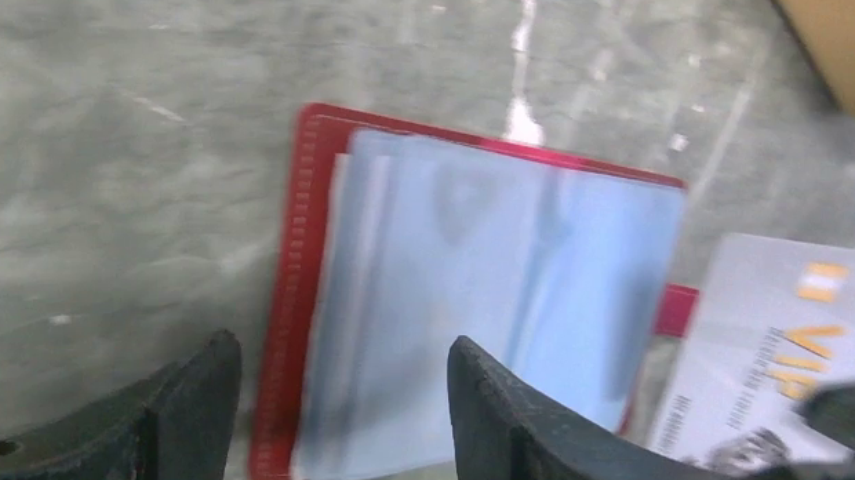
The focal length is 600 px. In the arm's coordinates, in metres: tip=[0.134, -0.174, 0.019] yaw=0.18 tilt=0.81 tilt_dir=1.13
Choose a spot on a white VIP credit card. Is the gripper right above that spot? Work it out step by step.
White VIP credit card: pixel (817, 316)
Where the gripper would land: (314, 324)
Error right in the image ≈ 0.120 m
Error up in the image ≈ 0.002 m
Image right, in the arm's axes = (cos(yaw), sin(yaw)) = (cos(0.18), sin(0.18)) = (0.984, 0.179)
Image up, in the arm's axes = (-sin(yaw), cos(yaw)) = (-0.179, 0.984)
Move = error right × image right + error up × image up = 0.120 × (0.984, 0.179) + 0.002 × (-0.179, 0.984) = (0.118, 0.023) m
Goal = tip + move = (0.134, -0.174) + (0.118, 0.023) = (0.252, -0.151) m
Length of the move = √(0.118² + 0.023²) = 0.120 m
Lined up (within 0.02 m)? 0.120 ≥ 0.02, so no
